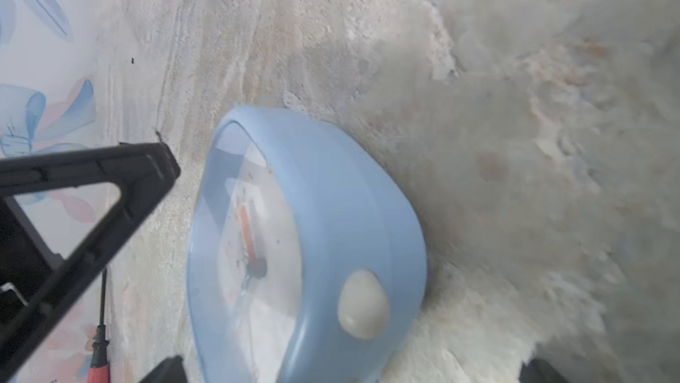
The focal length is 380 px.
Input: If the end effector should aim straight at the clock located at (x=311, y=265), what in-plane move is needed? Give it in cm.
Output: Left 1.2 centimeters, then up 3.0 centimeters.
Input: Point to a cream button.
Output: (x=364, y=302)
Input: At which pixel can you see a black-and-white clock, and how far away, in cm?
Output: Black-and-white clock not visible.
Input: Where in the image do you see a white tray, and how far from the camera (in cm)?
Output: Not visible.
